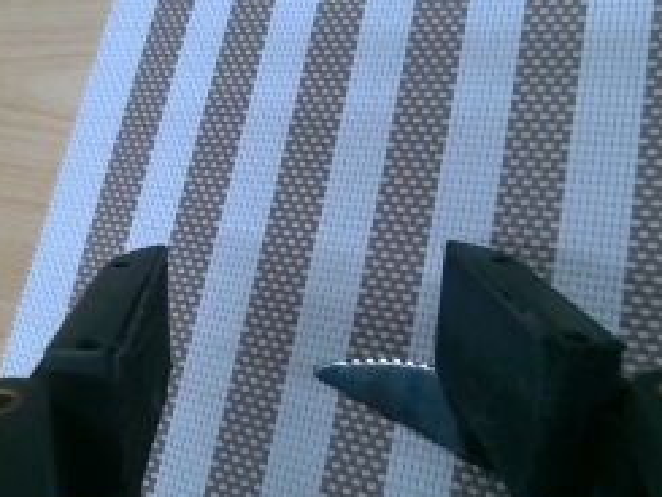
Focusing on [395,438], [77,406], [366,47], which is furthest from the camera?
[366,47]

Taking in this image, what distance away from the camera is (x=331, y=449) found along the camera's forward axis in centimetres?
11.2

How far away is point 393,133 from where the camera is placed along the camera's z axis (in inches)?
4.97

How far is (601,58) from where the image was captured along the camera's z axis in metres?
0.120

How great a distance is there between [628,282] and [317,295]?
5.6 cm

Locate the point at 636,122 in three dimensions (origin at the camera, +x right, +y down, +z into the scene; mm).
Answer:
(56, -23, 116)

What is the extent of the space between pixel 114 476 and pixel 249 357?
5.3cm

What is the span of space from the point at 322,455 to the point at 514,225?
5.7 cm

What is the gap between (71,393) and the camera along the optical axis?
0.212ft

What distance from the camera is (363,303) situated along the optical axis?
118mm

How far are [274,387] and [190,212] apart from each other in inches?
1.75

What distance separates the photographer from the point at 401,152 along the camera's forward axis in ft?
0.409

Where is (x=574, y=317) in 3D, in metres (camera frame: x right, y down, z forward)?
(0.028, 0.008, 0.072)

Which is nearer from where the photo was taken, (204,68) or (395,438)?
(395,438)

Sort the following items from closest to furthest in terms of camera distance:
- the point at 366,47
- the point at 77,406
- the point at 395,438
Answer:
the point at 77,406, the point at 395,438, the point at 366,47

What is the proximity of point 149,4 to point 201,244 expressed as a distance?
7.1 centimetres

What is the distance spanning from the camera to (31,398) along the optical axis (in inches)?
2.40

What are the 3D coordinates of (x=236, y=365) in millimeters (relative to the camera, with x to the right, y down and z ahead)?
(-20, 24, 120)

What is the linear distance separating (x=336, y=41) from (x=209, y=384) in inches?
3.21

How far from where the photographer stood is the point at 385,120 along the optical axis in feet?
0.418

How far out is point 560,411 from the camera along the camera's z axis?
2.73 inches

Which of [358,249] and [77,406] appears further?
[358,249]

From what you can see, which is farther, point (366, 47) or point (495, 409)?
point (366, 47)
